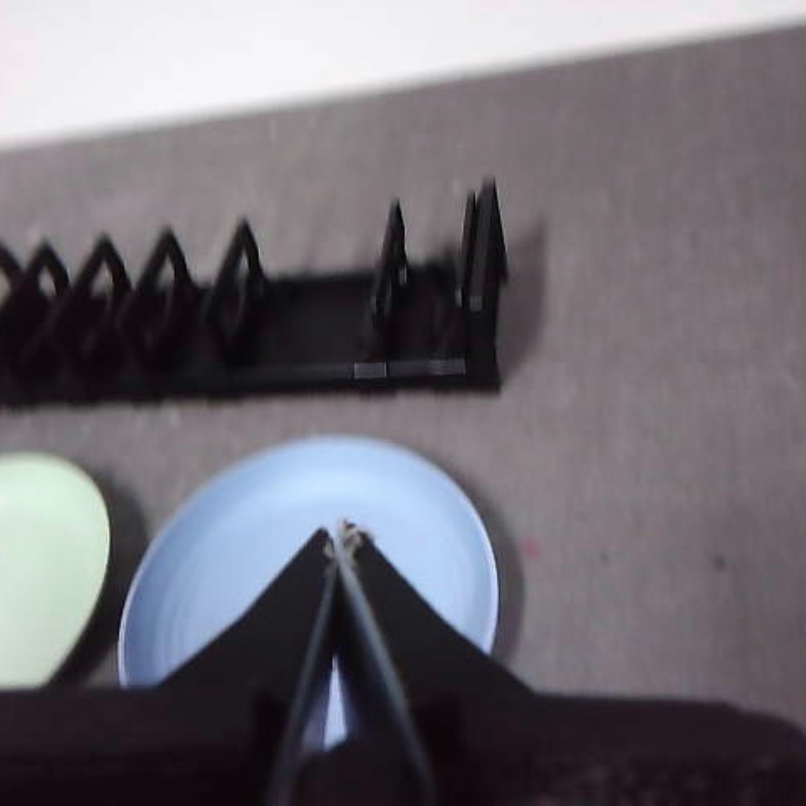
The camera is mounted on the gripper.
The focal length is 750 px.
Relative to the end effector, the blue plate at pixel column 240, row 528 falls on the left.
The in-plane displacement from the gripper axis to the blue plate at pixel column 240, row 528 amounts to 6.3 cm left and 16.7 cm down.
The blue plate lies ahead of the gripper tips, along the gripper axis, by 28.6 cm.
